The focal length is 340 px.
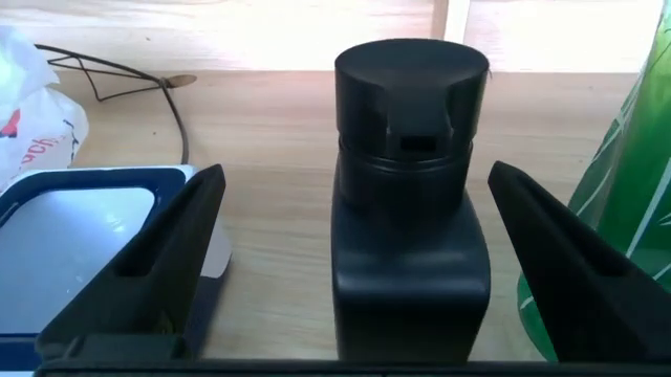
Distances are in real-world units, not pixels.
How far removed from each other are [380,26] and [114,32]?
1.196 ft

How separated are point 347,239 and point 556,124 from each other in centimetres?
33.2

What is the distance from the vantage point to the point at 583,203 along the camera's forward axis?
0.395ft

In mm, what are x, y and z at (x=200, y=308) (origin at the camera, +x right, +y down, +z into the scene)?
(-64, 58, 164)

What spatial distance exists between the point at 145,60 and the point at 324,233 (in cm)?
42.9

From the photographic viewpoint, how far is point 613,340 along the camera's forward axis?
69 millimetres

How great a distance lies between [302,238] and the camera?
226 millimetres

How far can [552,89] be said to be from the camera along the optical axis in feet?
1.246

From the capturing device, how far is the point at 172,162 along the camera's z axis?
0.311 metres

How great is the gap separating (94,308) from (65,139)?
30.4 centimetres

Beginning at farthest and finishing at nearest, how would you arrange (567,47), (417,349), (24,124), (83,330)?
(567,47)
(24,124)
(417,349)
(83,330)

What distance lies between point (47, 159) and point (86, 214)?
16.9 cm

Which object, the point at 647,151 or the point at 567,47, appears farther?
the point at 567,47

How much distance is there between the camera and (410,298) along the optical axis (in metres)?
0.072

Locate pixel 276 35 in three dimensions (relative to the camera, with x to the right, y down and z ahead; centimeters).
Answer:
(-7.6, -19.7, 44.2)

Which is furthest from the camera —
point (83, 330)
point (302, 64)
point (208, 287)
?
point (302, 64)

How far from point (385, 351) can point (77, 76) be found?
585mm

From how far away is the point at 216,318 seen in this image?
0.602ft

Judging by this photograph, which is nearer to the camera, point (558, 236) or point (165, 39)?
point (558, 236)

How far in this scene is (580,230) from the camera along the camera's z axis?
8.7 centimetres

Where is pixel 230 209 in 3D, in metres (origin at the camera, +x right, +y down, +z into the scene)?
(-0.077, 0.016, 0.254)

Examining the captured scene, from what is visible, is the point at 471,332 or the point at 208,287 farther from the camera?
the point at 208,287

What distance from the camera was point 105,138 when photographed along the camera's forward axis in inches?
14.06
